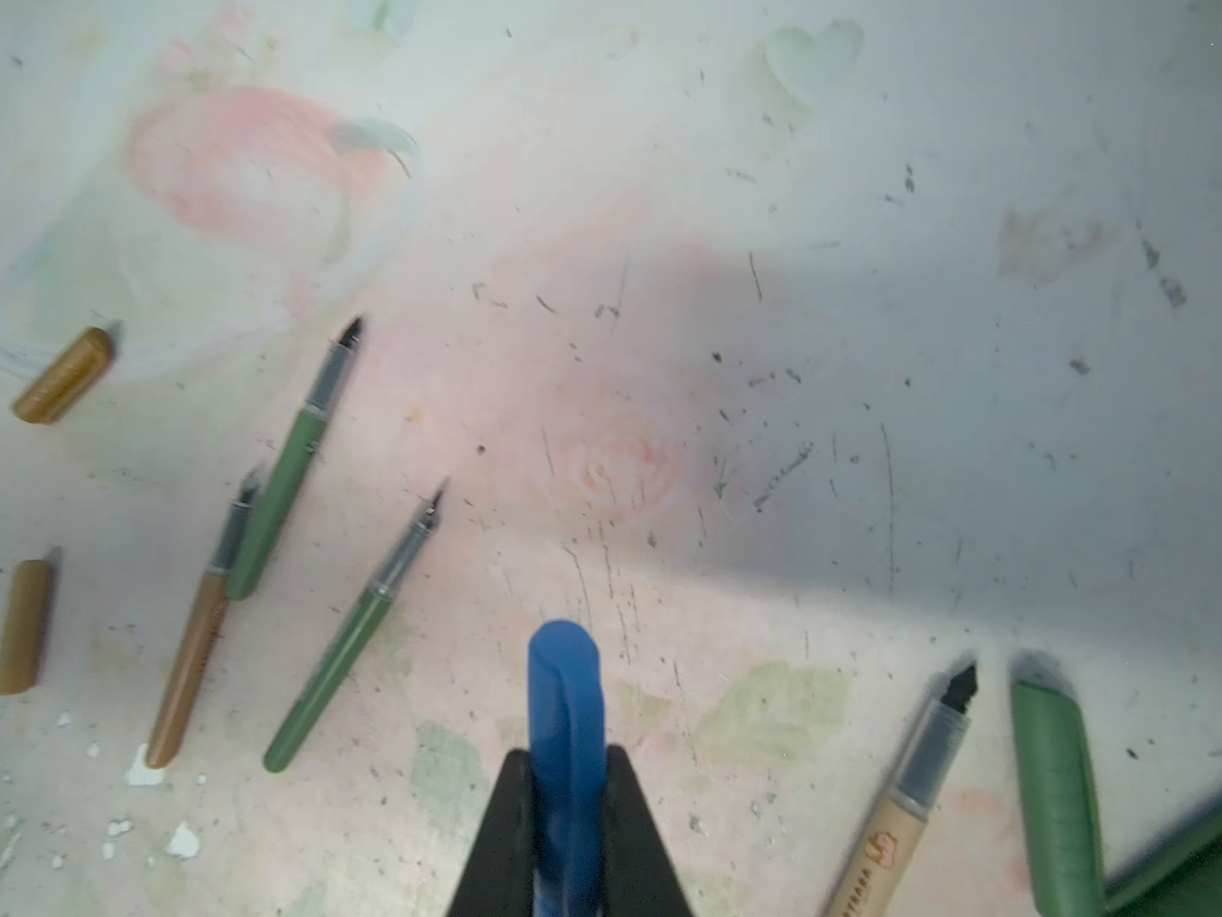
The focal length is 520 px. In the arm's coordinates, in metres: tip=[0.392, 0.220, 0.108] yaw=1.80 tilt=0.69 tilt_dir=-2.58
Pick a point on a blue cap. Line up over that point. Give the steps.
Blue cap: at (564, 698)
Spot straight below the gripper: (557, 770)
Gap right in the image ≈ 0.004 m
Gap up in the image ≈ 0.014 m
Image right, in the arm's axes = (cos(yaw), sin(yaw)) = (cos(1.80), sin(1.80)) = (-0.227, 0.974)
Image up, in the arm's axes = (-sin(yaw), cos(yaw)) = (-0.974, -0.227)
Move = gap right × image right + gap up × image up = 0.004 × (-0.227, 0.974) + 0.014 × (-0.974, -0.227) = (-0.015, 0.001) m
Goal = tip + move = (0.392, 0.220) + (-0.015, 0.001) = (0.377, 0.221) m
Distance to move = √((-0.015)² + 0.001²) = 0.015 m
Already lined up (within 0.02 m)? 0.015 < 0.02, so yes
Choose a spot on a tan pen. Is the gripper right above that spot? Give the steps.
Tan pen: at (911, 785)
Spot straight below the gripper: (557, 770)
Gap right in the image ≈ 0.083 m
Gap up in the image ≈ -0.022 m
Image right, in the arm's axes = (cos(yaw), sin(yaw)) = (cos(1.80), sin(1.80)) = (-0.227, 0.974)
Image up, in the arm's axes = (-sin(yaw), cos(yaw)) = (-0.974, -0.227)
Move = gap right × image right + gap up × image up = 0.083 × (-0.227, 0.974) + (-0.022) × (-0.974, -0.227) = (0.003, 0.086) m
Goal = tip + move = (0.392, 0.220) + (0.003, 0.086) = (0.395, 0.306) m
Distance to move = √(0.003² + 0.086²) = 0.086 m
Lined up (within 0.02 m)? 0.086 ≥ 0.02, so no
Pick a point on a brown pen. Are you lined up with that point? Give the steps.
Brown pen: at (195, 659)
Spot straight below the gripper: (557, 770)
Gap right in the image ≈ -0.179 m
Gap up in the image ≈ 0.001 m
Image right, in the arm's axes = (cos(yaw), sin(yaw)) = (cos(1.80), sin(1.80)) = (-0.227, 0.974)
Image up, in the arm's axes = (-sin(yaw), cos(yaw)) = (-0.974, -0.227)
Move = gap right × image right + gap up × image up = -0.179 × (-0.227, 0.974) + 0.001 × (-0.974, -0.227) = (0.040, -0.175) m
Goal = tip + move = (0.392, 0.220) + (0.040, -0.175) = (0.432, 0.045) m
Distance to move = √(0.040² + (-0.175)²) = 0.180 m
Lined up (within 0.02 m)? 0.180 ≥ 0.02, so no
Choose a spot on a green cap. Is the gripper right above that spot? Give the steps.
Green cap: at (1052, 795)
Spot straight below the gripper: (557, 770)
Gap right in the image ≈ 0.117 m
Gap up in the image ≈ -0.021 m
Image right, in the arm's axes = (cos(yaw), sin(yaw)) = (cos(1.80), sin(1.80)) = (-0.227, 0.974)
Image up, in the arm's axes = (-sin(yaw), cos(yaw)) = (-0.974, -0.227)
Move = gap right × image right + gap up × image up = 0.117 × (-0.227, 0.974) + (-0.021) × (-0.974, -0.227) = (-0.006, 0.119) m
Goal = tip + move = (0.392, 0.220) + (-0.006, 0.119) = (0.386, 0.339) m
Distance to move = √((-0.006)² + 0.119²) = 0.119 m
Lined up (within 0.02 m)? 0.119 ≥ 0.02, so no
